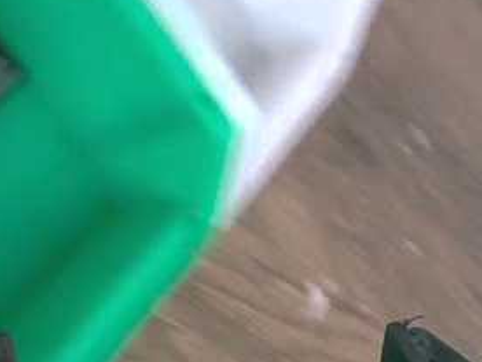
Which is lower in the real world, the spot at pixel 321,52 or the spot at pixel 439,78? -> The spot at pixel 439,78
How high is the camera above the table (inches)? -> 9.8 inches
